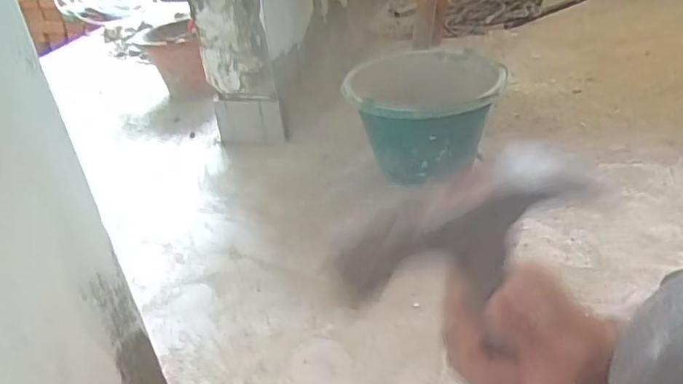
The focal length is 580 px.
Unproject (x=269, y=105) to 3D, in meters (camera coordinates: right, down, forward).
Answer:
(-0.137, -0.163, 1.098)

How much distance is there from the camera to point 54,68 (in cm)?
170.7

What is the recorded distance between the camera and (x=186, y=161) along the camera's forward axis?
1130 mm

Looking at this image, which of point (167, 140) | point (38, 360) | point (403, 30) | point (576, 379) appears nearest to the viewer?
point (38, 360)

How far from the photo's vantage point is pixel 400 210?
1029mm

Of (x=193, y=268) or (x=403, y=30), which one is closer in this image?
(x=193, y=268)

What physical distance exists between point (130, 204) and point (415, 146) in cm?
52.0

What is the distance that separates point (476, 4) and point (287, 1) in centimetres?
64.2

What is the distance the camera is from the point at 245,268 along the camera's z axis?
857mm

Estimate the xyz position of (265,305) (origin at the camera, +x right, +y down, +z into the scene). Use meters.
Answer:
(-0.103, 0.153, 0.784)

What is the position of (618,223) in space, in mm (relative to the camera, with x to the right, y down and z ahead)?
(410, 47, 859)

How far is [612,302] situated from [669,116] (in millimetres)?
565

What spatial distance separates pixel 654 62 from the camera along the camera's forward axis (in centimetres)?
136.6

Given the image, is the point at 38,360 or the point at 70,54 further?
the point at 70,54

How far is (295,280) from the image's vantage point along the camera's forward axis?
0.83 meters

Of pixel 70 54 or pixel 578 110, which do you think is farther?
pixel 70 54

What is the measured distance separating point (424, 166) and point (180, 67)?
0.64 meters

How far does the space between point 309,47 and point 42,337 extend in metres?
0.99

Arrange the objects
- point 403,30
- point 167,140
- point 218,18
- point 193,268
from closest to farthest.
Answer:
point 193,268 < point 218,18 < point 167,140 < point 403,30

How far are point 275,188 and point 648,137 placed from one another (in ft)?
2.25

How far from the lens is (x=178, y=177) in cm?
108.8

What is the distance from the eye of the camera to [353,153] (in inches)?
45.24

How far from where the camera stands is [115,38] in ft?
5.56
